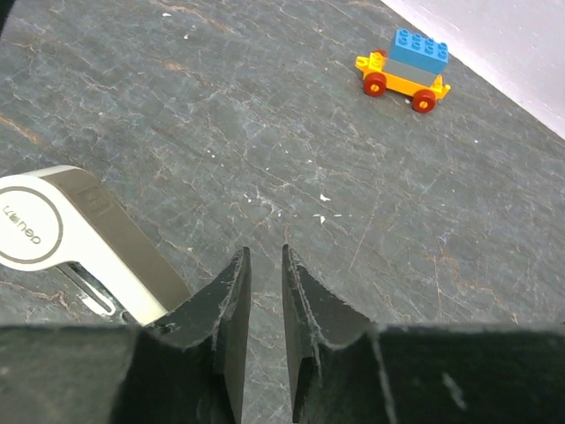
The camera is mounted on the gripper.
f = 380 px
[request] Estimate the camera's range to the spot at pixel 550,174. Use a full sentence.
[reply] The depth of the spot at pixel 550,174 is 48.0 centimetres.
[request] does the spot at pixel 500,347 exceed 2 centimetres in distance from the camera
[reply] Yes
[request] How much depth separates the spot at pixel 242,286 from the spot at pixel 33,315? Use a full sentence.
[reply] Taking the spot at pixel 242,286 as the reference, the spot at pixel 33,315 is farther away by 16.5 centimetres.
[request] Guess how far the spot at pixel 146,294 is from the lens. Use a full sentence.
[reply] Looking through the camera, the spot at pixel 146,294 is about 10.4 centimetres away.
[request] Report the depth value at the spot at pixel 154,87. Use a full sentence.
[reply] The spot at pixel 154,87 sits 40.9 centimetres from the camera.
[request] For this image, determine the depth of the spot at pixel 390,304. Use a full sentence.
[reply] The range from the camera to the spot at pixel 390,304 is 34.1 centimetres.
